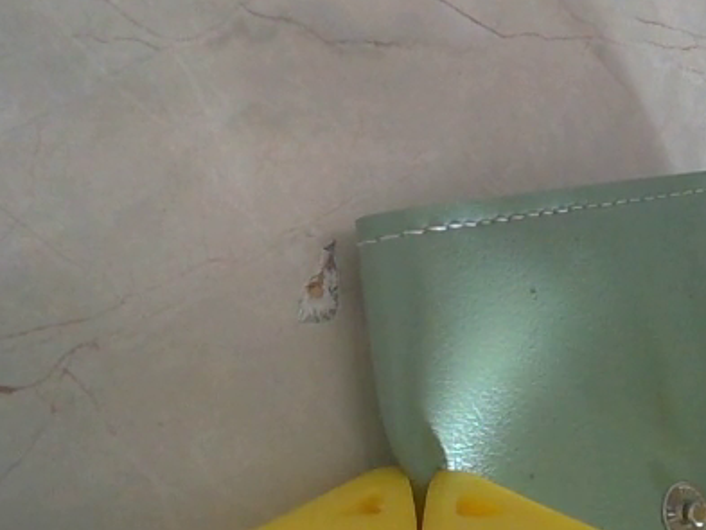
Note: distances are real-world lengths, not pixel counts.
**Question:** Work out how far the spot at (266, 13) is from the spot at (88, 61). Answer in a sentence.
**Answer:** distance from the spot at (266, 13) to the spot at (88, 61) is roughly 0.025 m

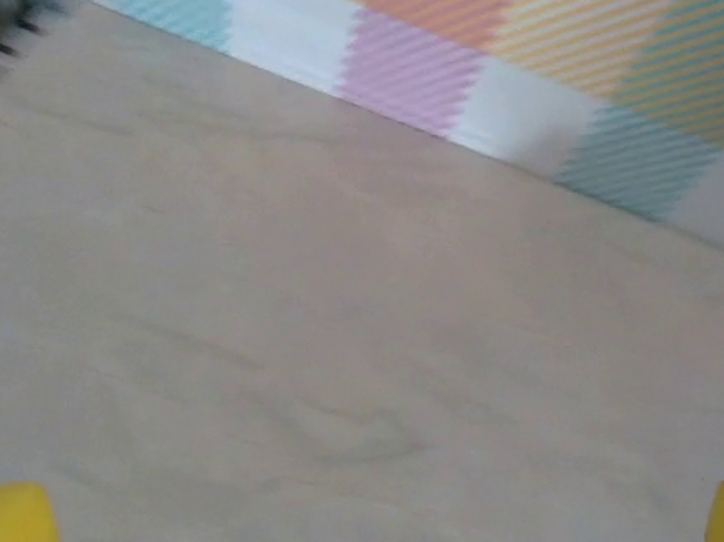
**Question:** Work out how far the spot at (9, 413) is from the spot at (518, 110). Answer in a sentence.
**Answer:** distance from the spot at (9, 413) to the spot at (518, 110) is roughly 0.359 m

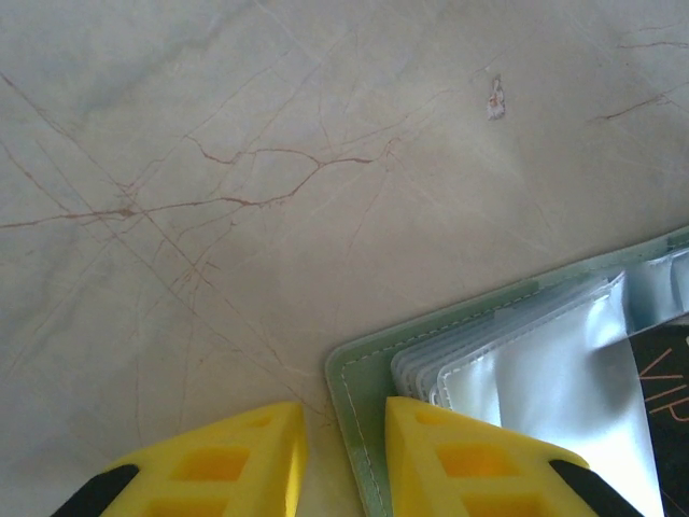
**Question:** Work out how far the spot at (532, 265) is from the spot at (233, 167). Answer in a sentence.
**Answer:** distance from the spot at (532, 265) to the spot at (233, 167) is roughly 0.078 m

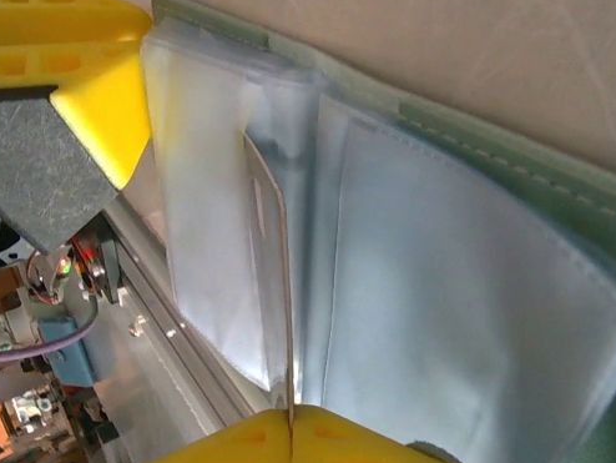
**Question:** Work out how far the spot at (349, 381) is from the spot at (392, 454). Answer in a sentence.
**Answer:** distance from the spot at (349, 381) to the spot at (392, 454) is roughly 0.041 m

